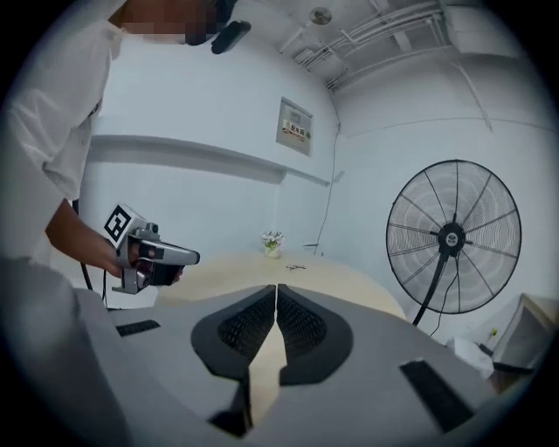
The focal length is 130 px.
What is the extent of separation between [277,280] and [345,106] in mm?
2297

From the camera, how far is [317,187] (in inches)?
61.54

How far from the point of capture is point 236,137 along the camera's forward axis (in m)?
0.904

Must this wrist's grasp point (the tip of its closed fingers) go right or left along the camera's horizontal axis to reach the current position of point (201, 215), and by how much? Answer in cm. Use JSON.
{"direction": "left", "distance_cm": 62.4}

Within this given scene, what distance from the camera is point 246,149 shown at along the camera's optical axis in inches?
38.08

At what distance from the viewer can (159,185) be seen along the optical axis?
0.764 m

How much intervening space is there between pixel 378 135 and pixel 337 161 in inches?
24.02

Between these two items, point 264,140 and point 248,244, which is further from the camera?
point 248,244

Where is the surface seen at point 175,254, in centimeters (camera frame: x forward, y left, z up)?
(19.1, 17.8, -5.5)

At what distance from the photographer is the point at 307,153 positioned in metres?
1.363

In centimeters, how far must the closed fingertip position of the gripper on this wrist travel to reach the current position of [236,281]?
50.3

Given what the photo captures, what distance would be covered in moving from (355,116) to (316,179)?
41.78 inches

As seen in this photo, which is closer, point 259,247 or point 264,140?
point 264,140

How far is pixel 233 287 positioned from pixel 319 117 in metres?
1.946

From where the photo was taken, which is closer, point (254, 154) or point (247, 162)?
point (254, 154)

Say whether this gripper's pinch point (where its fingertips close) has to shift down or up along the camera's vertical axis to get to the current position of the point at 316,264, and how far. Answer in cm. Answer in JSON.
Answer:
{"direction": "down", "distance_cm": 22.8}

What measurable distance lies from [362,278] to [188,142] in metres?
1.432

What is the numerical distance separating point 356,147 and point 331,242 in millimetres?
1266

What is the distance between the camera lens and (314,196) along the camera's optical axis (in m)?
1.549

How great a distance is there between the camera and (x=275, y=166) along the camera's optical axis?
121.8 cm

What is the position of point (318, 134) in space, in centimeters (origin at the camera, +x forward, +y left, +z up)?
(139.5, -47.1, 107.1)

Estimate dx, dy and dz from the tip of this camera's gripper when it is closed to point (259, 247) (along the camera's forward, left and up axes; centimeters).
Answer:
(122.5, 19.3, -20.5)

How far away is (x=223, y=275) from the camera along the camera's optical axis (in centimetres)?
56.1

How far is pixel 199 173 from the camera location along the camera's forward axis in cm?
92.4

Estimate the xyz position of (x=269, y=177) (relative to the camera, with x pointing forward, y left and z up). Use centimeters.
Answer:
(128.6, 10.0, 44.9)
